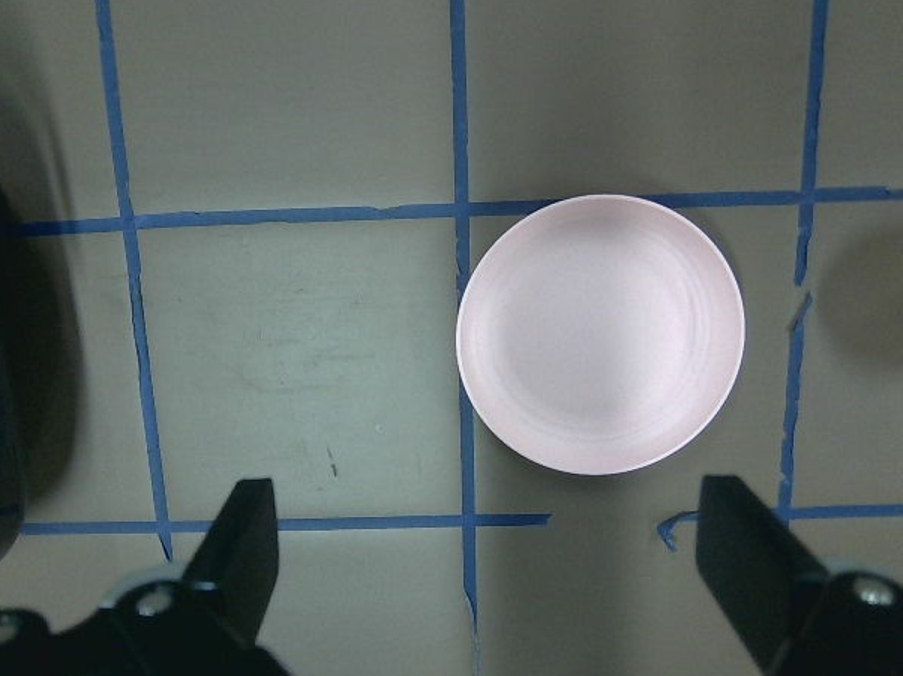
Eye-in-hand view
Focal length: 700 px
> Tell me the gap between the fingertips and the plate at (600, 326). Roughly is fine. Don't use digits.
thirty-seven centimetres
